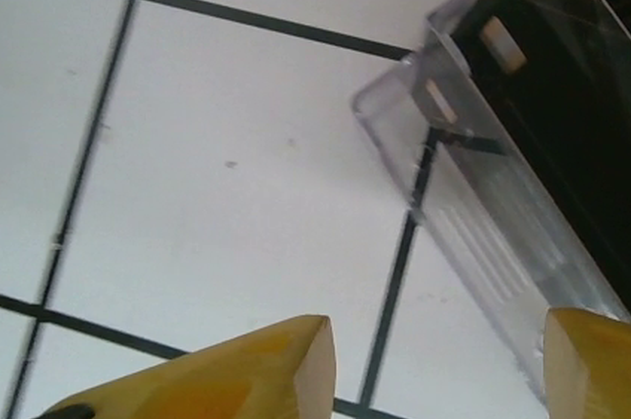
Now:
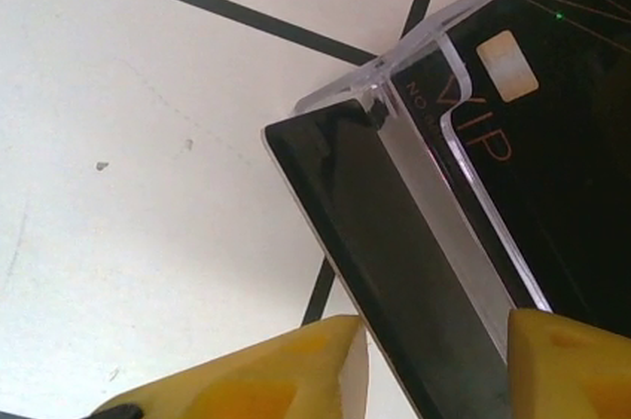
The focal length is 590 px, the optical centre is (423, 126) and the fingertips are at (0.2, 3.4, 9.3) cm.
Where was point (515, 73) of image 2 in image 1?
[508, 51]
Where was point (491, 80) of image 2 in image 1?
[494, 59]
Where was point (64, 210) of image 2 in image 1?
[207, 200]
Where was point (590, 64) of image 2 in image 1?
[557, 35]
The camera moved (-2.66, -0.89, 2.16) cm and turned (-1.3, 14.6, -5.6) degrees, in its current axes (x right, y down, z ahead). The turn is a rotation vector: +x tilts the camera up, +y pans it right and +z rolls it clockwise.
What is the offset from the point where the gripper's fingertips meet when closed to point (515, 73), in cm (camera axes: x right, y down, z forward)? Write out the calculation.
Same point in image 1: (508, 51)
Lens distortion: small
With the camera's turn undone = (508, 51) rotated by (1.3, -14.6, 5.6) degrees = (365, 39)
Disparity in x = 365 - 515 = -150 px
Pixels from centre = 365 - 423 = -58 px
Depth = (focal length * move right - pixels from centre * move ahead) / disparity = (590 * (-2.66) - (-58) * 2.16) / (-150) = (-1569.4 - (-125.28)) / (-150) = -1444.12 / (-150) = 9.6 cm
Right of the camera = (x - centre x) * depth / focal length = (515 - 423) * 9.6 / 590 = 1.5 cm
Down from the camera = (y - centre y) * depth / focal length = (73 - 126) * 9.6 / 590 = -0.9 cm
Offset = (right, down, depth) - fingertips = (1.5, -0.9, 9.6) - (0.2, 3.4, 9.3) = (1.3, -4.3, 0.3) cm
Between the fingers? no
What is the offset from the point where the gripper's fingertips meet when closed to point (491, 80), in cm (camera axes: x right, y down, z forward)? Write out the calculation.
Same point in image 1: (494, 59)
Lens distortion: small
With the camera's turn undone = (494, 59) rotated by (1.3, -14.6, 5.6) degrees = (350, 45)
Disparity in x = 350 - 491 = -141 px
Pixels from centre = 350 - 423 = -73 px
Depth = (focal length * move right - pixels from centre * move ahead) / disparity = (590 * (-2.66) - (-73) * 2.16) / (-141) = (-1569.4 - (-157.68)) / (-141) = -1411.72 / (-141) = 10.0 cm
Right of the camera = (x - centre x) * depth / focal length = (491 - 423) * 10.0 / 590 = 1.2 cm
Down from the camera = (y - centre y) * depth / focal length = (80 - 126) * 10.0 / 590 = -0.8 cm
Offset = (right, down, depth) - fingertips = (1.2, -0.8, 10.0) - (0.2, 3.4, 9.3) = (1.0, -4.2, 0.7) cm
Between the fingers? no
